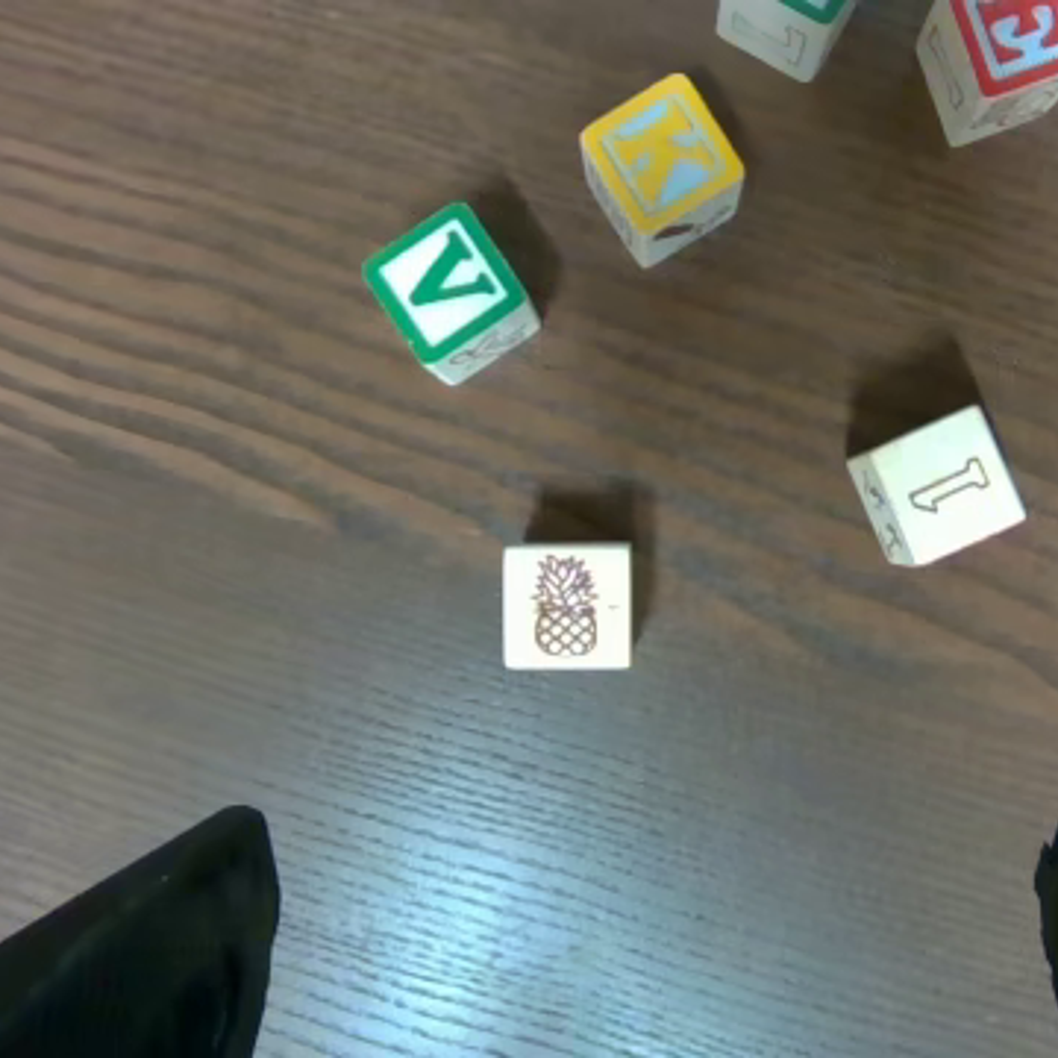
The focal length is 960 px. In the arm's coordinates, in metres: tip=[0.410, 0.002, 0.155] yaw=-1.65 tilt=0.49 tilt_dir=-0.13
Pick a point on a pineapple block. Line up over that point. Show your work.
Pineapple block: at (562, 577)
Where the gripper would land: (631, 674)
Offset right in the picture: about -0.016 m
Offset up in the picture: about 0.027 m
Picture right, in the arm's axes = (cos(yaw), sin(yaw)) = (cos(-1.65), sin(-1.65)) = (-0.079, -0.997)
Picture up, in the arm's axes = (-sin(yaw), cos(yaw)) = (0.997, -0.079)
Move = offset right * picture right + offset up * picture up = -0.016 * (-0.079, -0.997) + 0.027 * (0.997, -0.079) = (0.028, 0.014) m
Target = tip + move = (0.410, 0.002) + (0.028, 0.014) = (0.438, 0.016) m
Length of the move = sqrt(0.028^2 + 0.014^2) = 0.031 m
Lined up to begin with (within 0.02 m)? 0.031 >= 0.02, so no
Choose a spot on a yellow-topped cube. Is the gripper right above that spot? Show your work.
Yellow-topped cube: at (665, 174)
Where the gripper would land: (631, 674)
Offset right in the picture: about 0.007 m
Offset up in the picture: about 0.123 m
Picture right, in the arm's axes = (cos(yaw), sin(yaw)) = (cos(-1.65), sin(-1.65)) = (-0.079, -0.997)
Picture up, in the arm's axes = (-sin(yaw), cos(yaw)) = (0.997, -0.079)
Move = offset right * picture right + offset up * picture up = 0.007 * (-0.079, -0.997) + 0.123 * (0.997, -0.079) = (0.122, -0.017) m
Target = tip + move = (0.410, 0.002) + (0.122, -0.017) = (0.532, -0.015) m
Length of the move = sqrt(0.122^2 + (-0.017)^2) = 0.123 m
Lined up (within 0.02 m)? 0.123 >= 0.02, so no
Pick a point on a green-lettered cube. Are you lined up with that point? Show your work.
Green-lettered cube: at (445, 283)
Where the gripper would land: (631, 674)
Offset right in the picture: about -0.045 m
Offset up in the picture: about 0.097 m
Picture right, in the arm's axes = (cos(yaw), sin(yaw)) = (cos(-1.65), sin(-1.65)) = (-0.079, -0.997)
Picture up, in the arm's axes = (-sin(yaw), cos(yaw)) = (0.997, -0.079)
Move = offset right * picture right + offset up * picture up = -0.045 * (-0.079, -0.997) + 0.097 * (0.997, -0.079) = (0.100, 0.037) m
Target = tip + move = (0.410, 0.002) + (0.100, 0.037) = (0.510, 0.039) m
Length of the move = sqrt(0.100^2 + 0.037^2) = 0.107 m
Lined up (within 0.02 m)? 0.107 >= 0.02, so no
